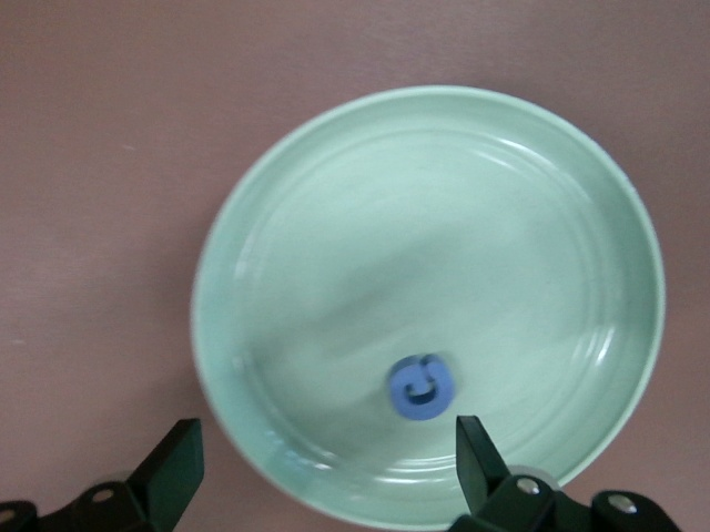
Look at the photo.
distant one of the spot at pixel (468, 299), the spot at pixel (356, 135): The spot at pixel (468, 299).
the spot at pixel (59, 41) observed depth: 0.17 m.
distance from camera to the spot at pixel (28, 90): 0.18 m.
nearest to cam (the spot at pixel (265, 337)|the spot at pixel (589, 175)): The spot at pixel (589, 175).
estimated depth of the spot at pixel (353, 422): 0.21 m.
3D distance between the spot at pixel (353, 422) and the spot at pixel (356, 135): 0.14 m.
